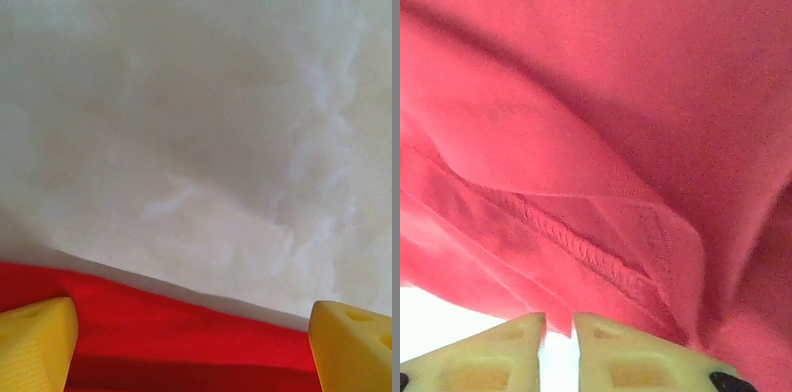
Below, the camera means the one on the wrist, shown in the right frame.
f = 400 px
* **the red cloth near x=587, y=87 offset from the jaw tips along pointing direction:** 41 mm
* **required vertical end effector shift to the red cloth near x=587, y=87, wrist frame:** up 48 mm
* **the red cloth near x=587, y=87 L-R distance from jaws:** right 8 mm
